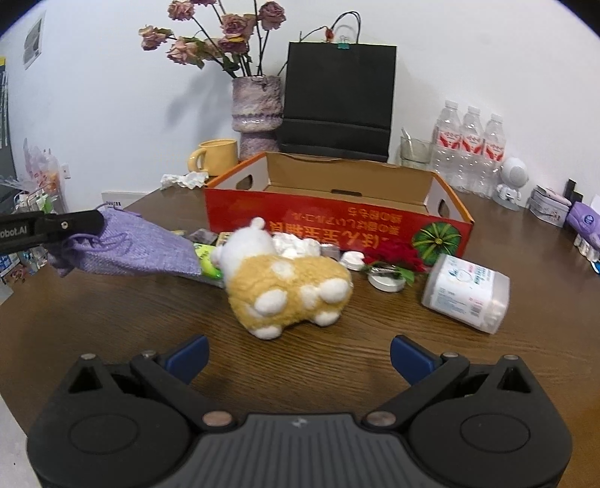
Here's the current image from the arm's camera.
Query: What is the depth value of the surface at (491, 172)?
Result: I'd estimate 554 mm.
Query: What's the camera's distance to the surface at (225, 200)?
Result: Roughly 326 mm.
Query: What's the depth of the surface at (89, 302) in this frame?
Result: Its depth is about 251 mm.
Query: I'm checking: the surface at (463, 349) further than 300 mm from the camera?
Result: no
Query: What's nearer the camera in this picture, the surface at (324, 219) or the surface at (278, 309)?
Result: I'd say the surface at (278, 309).
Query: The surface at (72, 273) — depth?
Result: The depth is 295 mm.
